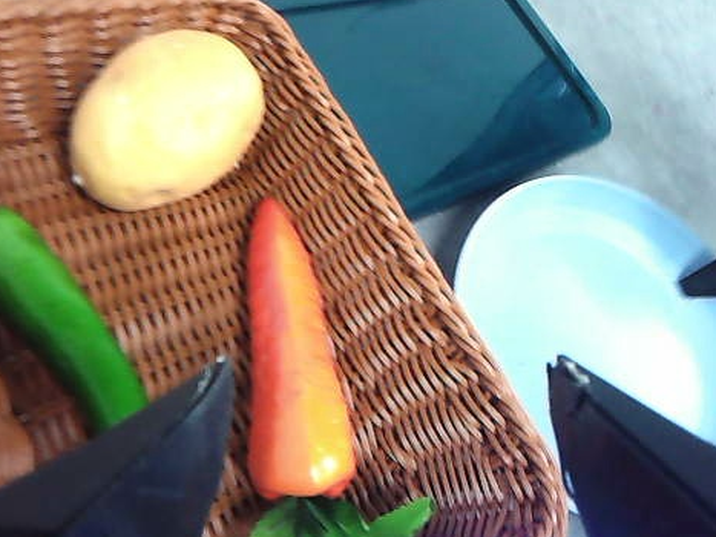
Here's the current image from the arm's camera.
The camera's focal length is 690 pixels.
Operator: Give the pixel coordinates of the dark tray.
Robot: (x=428, y=77)
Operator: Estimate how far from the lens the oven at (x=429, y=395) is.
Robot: not in frame
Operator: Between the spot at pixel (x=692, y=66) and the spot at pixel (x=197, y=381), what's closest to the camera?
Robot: the spot at pixel (x=197, y=381)
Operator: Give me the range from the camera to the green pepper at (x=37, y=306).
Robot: 25.6 cm
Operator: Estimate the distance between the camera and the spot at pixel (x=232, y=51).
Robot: 30.8 cm
